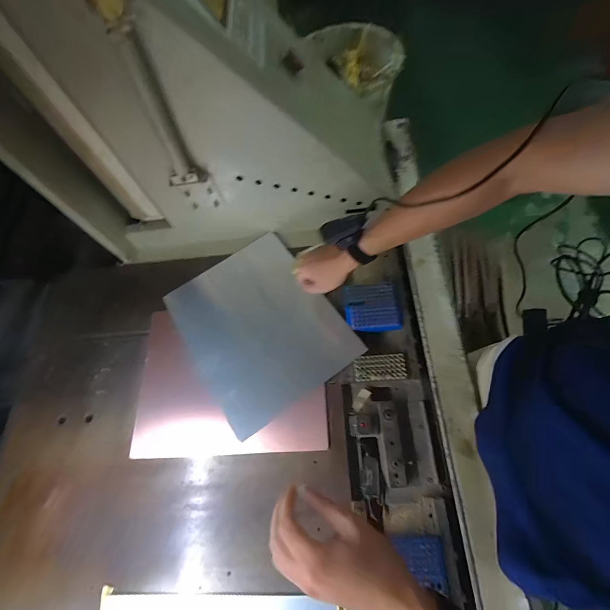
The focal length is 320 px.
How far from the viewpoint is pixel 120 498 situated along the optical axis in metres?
0.630

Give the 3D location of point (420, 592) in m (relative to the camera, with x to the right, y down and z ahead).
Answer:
(0.104, 0.258, 0.287)

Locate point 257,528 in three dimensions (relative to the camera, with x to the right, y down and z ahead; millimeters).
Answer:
(-89, 418, 599)

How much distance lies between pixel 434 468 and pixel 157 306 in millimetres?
704

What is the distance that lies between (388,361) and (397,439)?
0.149 metres

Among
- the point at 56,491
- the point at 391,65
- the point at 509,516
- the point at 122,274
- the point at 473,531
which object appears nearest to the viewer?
the point at 509,516

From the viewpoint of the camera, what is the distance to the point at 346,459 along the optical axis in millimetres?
636

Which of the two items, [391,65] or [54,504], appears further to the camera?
[391,65]

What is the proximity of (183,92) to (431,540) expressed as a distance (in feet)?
2.825

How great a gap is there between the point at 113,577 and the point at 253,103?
34.19 inches

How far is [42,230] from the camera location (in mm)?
975

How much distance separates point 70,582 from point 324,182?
90.3 cm

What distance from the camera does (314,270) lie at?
0.560 m

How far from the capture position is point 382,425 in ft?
2.062

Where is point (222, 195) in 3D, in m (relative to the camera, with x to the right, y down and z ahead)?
(-0.182, -0.243, 0.710)

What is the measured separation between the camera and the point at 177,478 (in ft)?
2.088

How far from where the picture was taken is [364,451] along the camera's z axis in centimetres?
63.7

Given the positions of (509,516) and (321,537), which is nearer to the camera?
(321,537)

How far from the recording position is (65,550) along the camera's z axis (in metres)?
0.593

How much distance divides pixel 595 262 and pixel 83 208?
971mm

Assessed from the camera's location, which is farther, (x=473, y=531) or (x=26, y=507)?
(x=26, y=507)

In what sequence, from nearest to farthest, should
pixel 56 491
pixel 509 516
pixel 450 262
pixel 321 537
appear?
pixel 321 537 → pixel 509 516 → pixel 56 491 → pixel 450 262

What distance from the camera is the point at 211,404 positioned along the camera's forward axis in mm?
690
